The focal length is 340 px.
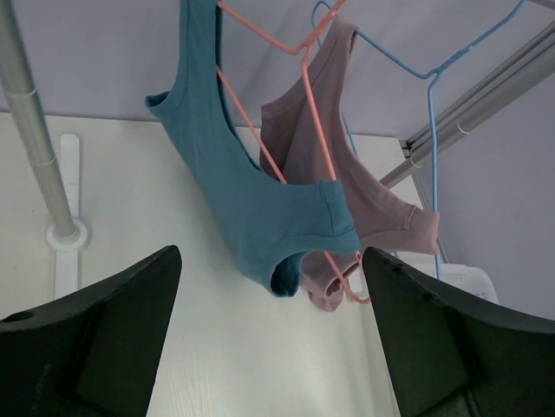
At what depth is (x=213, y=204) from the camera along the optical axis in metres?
0.531

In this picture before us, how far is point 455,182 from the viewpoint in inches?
34.07

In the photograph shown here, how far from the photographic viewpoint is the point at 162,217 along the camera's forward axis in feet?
1.999

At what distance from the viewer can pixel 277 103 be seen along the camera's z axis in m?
0.531

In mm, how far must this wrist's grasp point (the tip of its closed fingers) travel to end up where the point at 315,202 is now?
164

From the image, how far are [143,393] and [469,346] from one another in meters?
0.098

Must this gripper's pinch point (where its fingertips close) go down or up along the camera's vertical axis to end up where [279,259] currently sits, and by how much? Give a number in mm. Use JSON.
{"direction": "down", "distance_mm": 36}

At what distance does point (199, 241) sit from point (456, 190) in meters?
0.662

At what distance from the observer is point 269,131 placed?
575 mm

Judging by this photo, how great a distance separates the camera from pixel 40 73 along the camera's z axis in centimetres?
52.1

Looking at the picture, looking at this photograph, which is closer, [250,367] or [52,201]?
[52,201]

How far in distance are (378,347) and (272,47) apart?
1.938ft

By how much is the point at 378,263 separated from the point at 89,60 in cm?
56.6

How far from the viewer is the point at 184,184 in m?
0.649

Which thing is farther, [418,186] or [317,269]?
[418,186]

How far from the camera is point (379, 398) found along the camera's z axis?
2.049 feet

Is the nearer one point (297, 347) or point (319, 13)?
point (319, 13)

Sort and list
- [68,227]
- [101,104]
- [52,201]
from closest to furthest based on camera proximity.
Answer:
1. [52,201]
2. [68,227]
3. [101,104]

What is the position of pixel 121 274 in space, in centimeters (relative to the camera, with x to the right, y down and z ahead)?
(-5.0, 2.0, 10.8)

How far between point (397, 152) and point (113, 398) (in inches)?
36.74

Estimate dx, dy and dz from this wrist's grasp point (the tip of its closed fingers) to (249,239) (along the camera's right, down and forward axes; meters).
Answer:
(-0.037, 0.017, 0.300)

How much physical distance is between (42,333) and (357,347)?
0.664m

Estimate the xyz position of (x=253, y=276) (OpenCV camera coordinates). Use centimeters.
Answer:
(-3.8, 9.7, 50.4)

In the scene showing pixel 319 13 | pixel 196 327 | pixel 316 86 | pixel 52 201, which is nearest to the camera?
pixel 52 201

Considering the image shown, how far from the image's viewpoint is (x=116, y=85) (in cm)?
57.3

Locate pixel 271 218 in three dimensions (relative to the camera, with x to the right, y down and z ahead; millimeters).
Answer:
(-8, 8, 379)

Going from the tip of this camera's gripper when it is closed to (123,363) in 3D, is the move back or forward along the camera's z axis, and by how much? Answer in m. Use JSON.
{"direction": "back", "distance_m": 0.055}
